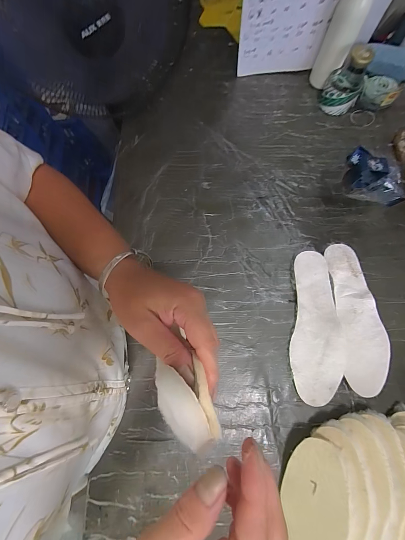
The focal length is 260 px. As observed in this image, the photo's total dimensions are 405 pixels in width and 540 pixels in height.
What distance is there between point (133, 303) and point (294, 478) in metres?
0.405

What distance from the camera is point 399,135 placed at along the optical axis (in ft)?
2.007

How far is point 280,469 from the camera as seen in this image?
426 millimetres

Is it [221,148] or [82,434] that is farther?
[221,148]

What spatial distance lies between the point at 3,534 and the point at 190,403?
0.134m

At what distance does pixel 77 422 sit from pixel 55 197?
0.222 meters

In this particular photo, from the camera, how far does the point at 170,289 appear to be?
0.215m

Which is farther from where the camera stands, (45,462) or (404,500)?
(404,500)

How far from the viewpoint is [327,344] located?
476 mm

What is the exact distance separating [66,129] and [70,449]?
103.6 centimetres

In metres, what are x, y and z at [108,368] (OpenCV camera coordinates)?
(-0.106, 0.111, 0.290)

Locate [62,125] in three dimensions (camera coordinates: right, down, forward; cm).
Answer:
(-49.7, -51.1, 91.0)

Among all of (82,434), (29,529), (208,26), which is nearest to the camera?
(29,529)

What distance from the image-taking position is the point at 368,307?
495 millimetres

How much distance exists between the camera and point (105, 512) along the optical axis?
41.6 cm

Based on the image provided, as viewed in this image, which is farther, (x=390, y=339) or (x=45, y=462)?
(x=390, y=339)

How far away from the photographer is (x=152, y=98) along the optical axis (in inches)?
25.65

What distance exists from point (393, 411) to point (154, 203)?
612 millimetres

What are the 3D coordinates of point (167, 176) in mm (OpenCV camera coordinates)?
(-83, -221, 606)

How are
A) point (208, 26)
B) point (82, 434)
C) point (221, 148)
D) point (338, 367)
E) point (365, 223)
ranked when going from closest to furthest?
point (82, 434) → point (338, 367) → point (365, 223) → point (221, 148) → point (208, 26)

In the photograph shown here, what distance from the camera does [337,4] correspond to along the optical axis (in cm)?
53.4

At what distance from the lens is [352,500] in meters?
0.358

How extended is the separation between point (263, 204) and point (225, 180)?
107mm
